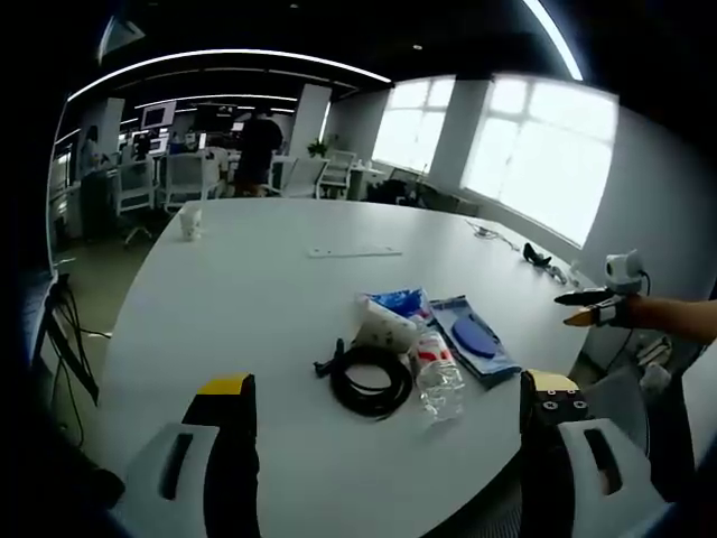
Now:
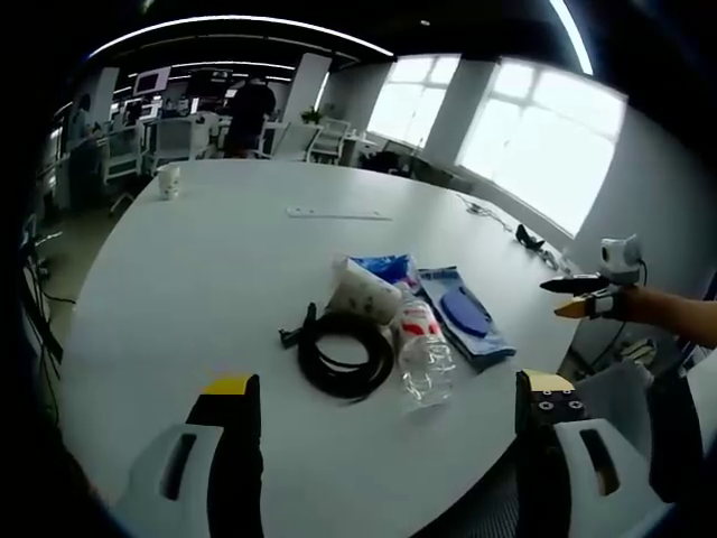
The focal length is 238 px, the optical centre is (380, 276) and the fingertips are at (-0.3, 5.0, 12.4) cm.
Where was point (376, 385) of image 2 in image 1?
[399, 404]
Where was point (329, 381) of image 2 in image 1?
[359, 403]
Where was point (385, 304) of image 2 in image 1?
[403, 336]
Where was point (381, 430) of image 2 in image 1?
[403, 442]
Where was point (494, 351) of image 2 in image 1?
[501, 369]
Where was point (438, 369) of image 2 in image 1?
[450, 388]
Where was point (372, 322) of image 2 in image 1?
[392, 352]
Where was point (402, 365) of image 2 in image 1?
[420, 387]
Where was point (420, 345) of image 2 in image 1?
[434, 369]
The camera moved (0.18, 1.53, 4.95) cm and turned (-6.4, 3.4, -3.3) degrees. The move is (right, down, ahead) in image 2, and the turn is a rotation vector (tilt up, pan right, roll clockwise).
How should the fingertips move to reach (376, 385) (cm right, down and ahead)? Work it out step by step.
Same point in image 1: (399, 404)
Lens distortion: too large to triangulate
Depth ≈ 24.0 cm
Right of the camera ≈ -0.4 cm
Down from the camera ≈ 11.8 cm
From the fingertips = (right, down, depth) - fingertips = (-0.4, 11.8, 24.0) - (-0.3, 5.0, 12.4) = (-0.1, 6.8, 11.6) cm
Between the fingers? no
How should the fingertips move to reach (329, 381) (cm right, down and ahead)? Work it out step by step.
Same point in image 1: (359, 403)
Lens distortion: small
With the camera's turn undone = (359, 403) rotated by (6.4, -3.4, 3.3) degrees = (340, 370)
Parallax in x = 340 - 329 = 11 px
Pixels from centre = 340 - 380 = -40 px
Depth = (focal length × move right - pixels from centre × move ahead) / parallax = (238 × 0.18 - (-40) × 4.95) / 11 = (42.84 - (-198)) / 11 = 240.84 / 11 = 21.9 cm
Right of the camera ≈ -5.1 cm
Down from the camera ≈ 10.6 cm
From the fingertips = (right, down, depth) - fingertips = (-5.1, 10.6, 21.9) - (-0.3, 5.0, 12.4) = (-4.8, 5.6, 9.5) cm
Between the fingers? no
